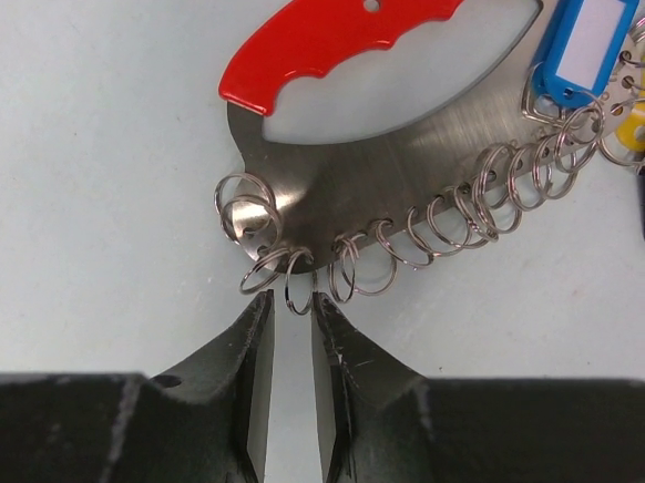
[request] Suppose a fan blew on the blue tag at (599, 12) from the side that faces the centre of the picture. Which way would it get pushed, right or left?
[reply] right
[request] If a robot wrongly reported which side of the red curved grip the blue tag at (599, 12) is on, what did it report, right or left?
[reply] left
